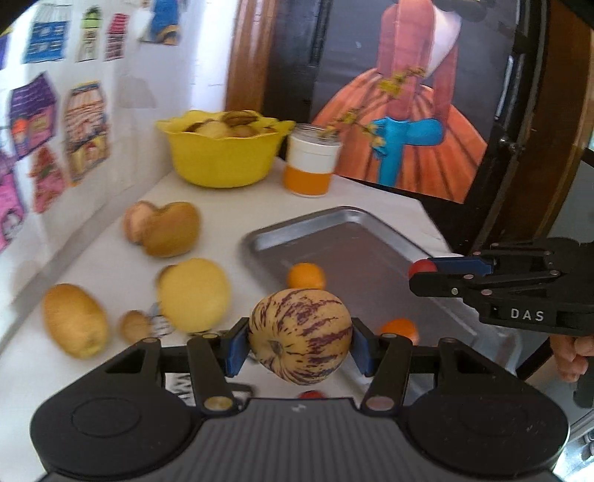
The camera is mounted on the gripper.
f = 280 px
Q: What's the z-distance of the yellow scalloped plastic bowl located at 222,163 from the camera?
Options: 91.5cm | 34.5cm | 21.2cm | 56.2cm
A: 34.5cm
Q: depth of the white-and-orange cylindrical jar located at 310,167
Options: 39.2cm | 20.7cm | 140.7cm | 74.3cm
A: 39.2cm
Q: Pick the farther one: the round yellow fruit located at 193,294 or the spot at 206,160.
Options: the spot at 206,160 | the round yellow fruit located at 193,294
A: the spot at 206,160
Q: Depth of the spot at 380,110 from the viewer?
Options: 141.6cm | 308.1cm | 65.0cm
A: 65.0cm
